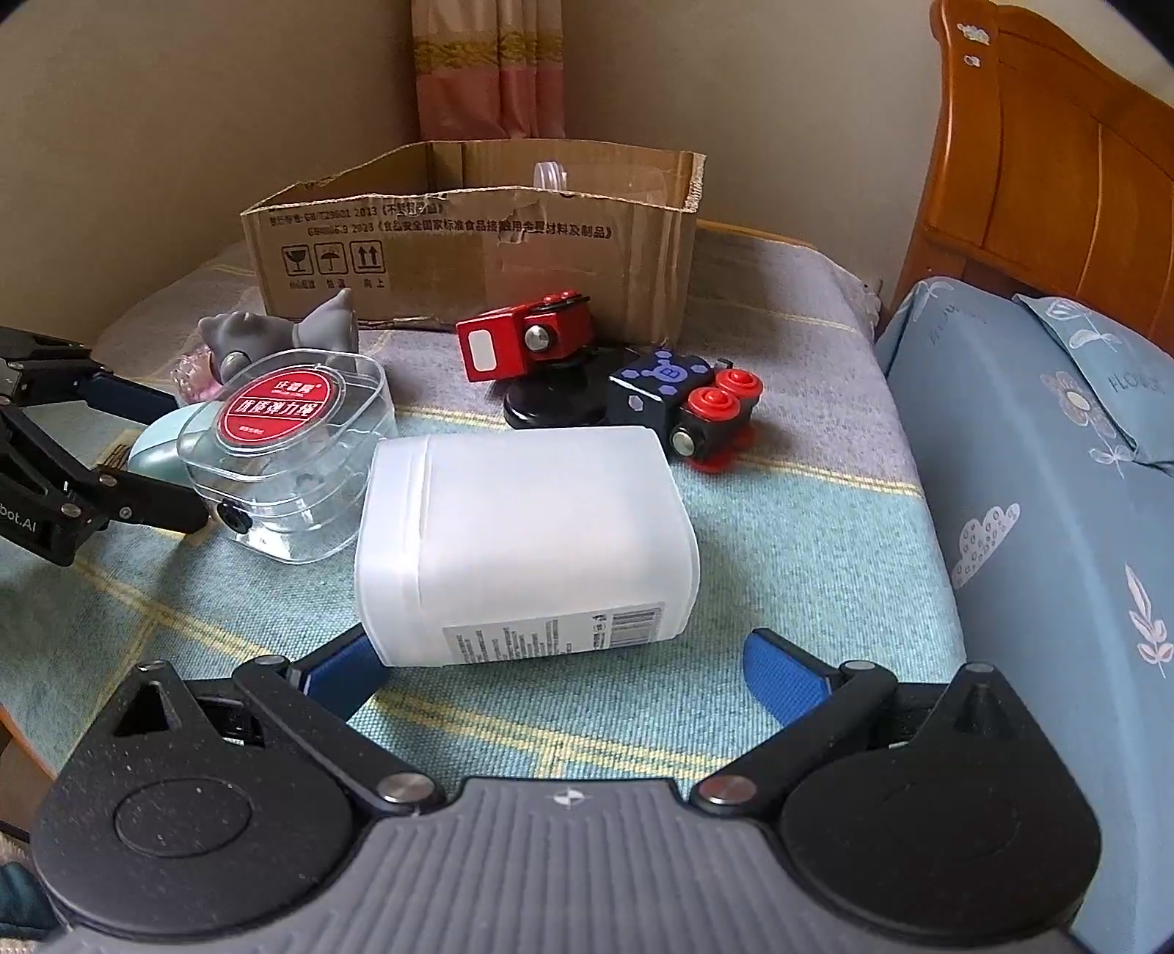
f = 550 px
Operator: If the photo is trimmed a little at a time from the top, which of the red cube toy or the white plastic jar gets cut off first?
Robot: the red cube toy
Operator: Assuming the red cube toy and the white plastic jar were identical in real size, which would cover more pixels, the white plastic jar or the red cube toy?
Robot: the white plastic jar
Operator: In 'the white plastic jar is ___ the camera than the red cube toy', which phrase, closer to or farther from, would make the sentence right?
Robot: closer to
